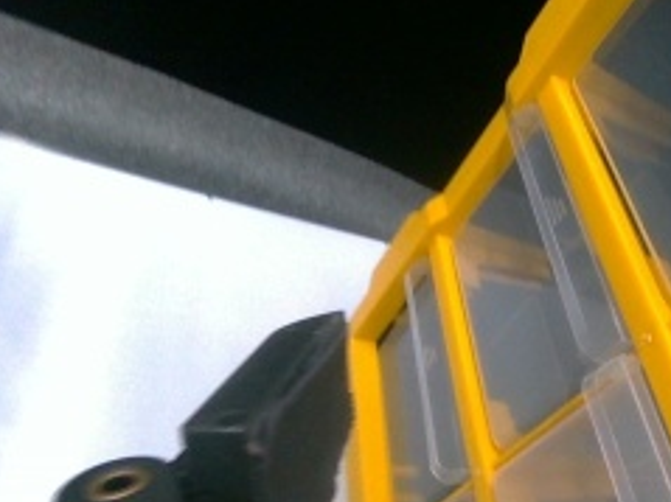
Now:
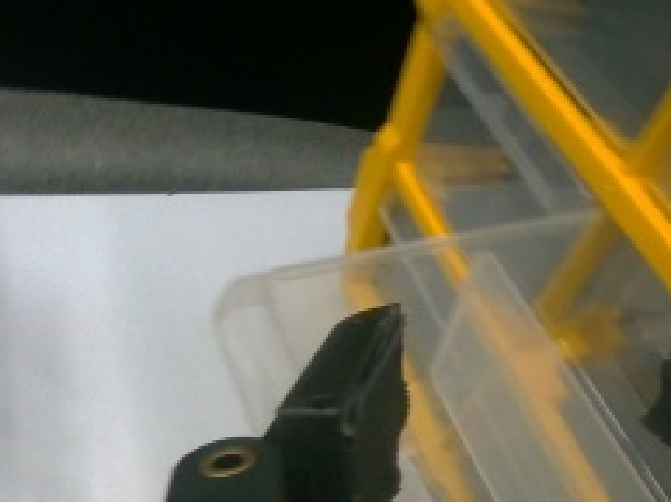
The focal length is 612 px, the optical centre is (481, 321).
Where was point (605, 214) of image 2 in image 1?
[636, 362]
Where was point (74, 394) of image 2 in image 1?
[31, 368]
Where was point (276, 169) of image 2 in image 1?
[334, 200]
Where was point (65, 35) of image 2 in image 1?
[185, 26]
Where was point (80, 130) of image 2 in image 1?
[167, 112]
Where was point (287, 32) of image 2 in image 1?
[386, 81]
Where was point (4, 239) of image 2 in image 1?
[30, 192]
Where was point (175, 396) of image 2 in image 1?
[133, 402]
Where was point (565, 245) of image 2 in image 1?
[583, 380]
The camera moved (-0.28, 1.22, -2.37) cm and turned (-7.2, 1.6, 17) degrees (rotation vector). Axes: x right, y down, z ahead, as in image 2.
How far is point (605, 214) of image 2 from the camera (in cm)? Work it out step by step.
Match in image 1: (636, 362)
Lens distortion: small
Corrected for the turn = (636, 362) rotated by (7.2, -1.6, -17) degrees = (613, 242)
Parallax in y = 242 - 214 = 28 px
Pixels from centre = 242 - 321 = -79 px
Depth = (focal length * move down - pixels from centre * move ahead) / parallax = (612 * 1.22 - (-79) * (-2.37)) / 28 = (746.64 - 187.23) / 28 = 559.41 / 28 = 20.0 cm
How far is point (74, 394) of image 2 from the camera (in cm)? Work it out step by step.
Match in image 1: (31, 368)
Lens distortion: small
Corrected for the turn = (31, 368) rotated by (7.2, -1.6, -17) degrees = (34, 425)
Parallax in x = 34 - 74 = -40 px
Pixels from centre = 34 - 481 = -447 px
Depth = (focal length * move right - pixels from centre * move ahead) / parallax = (612 * (-0.28) - (-447) * (-2.37)) / (-40) = (-171.36 - 1059.39) / (-40) = -1230.75 / (-40) = 30.8 cm
